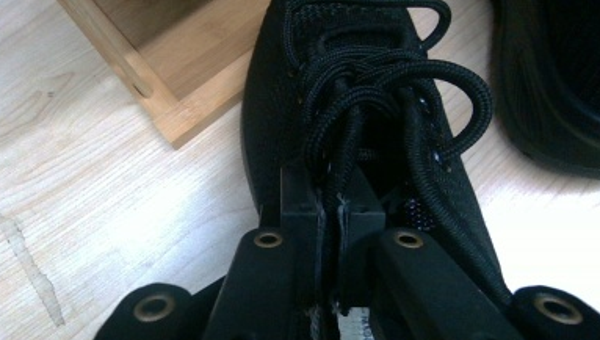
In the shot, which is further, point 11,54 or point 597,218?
point 11,54

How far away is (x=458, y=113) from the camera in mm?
206

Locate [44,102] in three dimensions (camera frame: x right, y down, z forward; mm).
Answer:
(-174, -46, 224)

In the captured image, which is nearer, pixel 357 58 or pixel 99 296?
pixel 357 58

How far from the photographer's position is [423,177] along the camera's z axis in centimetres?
8.6

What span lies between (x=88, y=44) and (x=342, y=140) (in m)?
0.23

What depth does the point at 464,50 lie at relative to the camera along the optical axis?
222 millimetres

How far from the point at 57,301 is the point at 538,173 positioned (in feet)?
0.90

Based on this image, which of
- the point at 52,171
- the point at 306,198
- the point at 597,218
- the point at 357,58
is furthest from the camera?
the point at 52,171

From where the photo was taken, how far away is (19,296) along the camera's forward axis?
181mm

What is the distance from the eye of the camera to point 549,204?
18.5 centimetres

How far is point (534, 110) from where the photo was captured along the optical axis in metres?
0.17

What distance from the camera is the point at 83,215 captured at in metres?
0.20

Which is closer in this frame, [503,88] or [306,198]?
[306,198]

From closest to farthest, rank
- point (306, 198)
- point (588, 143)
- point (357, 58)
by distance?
point (306, 198) → point (357, 58) → point (588, 143)

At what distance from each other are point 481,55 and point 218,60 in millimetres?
168

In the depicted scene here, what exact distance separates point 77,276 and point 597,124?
0.27 meters

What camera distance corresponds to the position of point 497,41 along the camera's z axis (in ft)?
0.71

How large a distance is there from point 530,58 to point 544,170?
61 mm

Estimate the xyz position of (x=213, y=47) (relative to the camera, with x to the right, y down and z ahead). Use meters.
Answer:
(-0.058, -0.081, 0.225)

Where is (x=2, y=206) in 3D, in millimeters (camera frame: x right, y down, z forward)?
(-183, 22, 200)

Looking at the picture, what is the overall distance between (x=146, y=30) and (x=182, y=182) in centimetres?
11.6

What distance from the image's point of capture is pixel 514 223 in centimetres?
18.3
